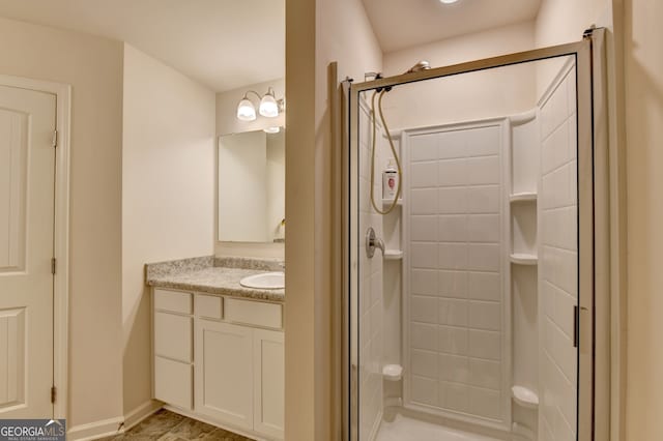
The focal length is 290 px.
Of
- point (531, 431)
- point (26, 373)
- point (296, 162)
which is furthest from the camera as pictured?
point (26, 373)

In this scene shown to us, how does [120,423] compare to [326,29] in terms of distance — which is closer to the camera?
[326,29]

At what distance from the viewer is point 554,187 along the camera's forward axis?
47.9 inches

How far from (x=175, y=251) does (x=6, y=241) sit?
2.77 feet

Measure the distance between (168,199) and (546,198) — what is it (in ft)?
7.46

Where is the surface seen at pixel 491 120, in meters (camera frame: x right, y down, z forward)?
(0.84, -0.53, 1.52)

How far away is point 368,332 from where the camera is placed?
4.67ft

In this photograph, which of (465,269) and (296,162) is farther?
(465,269)

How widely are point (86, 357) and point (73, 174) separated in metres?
1.10

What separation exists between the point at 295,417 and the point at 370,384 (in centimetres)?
45

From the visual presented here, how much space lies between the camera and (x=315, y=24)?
1.10 metres

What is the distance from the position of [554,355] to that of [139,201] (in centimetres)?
239

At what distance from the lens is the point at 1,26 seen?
159 centimetres

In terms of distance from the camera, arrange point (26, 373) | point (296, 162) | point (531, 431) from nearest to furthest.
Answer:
1. point (296, 162)
2. point (531, 431)
3. point (26, 373)

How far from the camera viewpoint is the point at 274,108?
2.15 m

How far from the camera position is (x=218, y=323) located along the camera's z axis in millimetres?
1715

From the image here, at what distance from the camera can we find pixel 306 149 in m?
1.12

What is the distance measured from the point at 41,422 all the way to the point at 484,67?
2.90 m

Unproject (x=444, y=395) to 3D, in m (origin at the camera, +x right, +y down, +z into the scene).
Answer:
(0.63, 0.97, 1.59)

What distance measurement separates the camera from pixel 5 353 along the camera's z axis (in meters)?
1.60

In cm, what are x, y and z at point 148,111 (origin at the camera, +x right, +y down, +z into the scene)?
(-123, -74, 195)

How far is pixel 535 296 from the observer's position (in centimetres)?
139

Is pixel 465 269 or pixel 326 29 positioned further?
pixel 465 269
